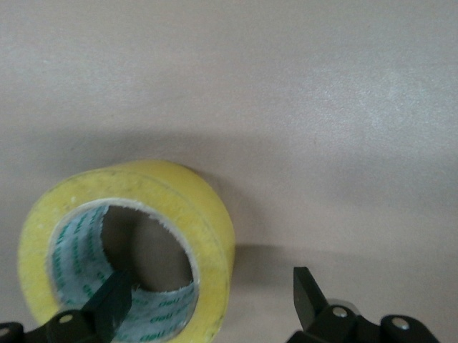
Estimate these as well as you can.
the tape at (64, 264) distance (gripper tips) ... 80 millimetres
